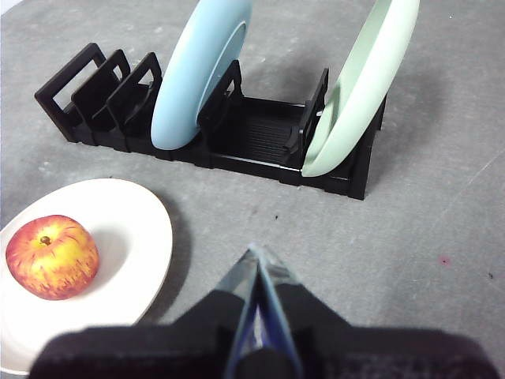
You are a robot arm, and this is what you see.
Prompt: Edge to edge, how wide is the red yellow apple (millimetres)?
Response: 78 mm

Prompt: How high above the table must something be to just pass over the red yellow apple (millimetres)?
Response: 72 mm

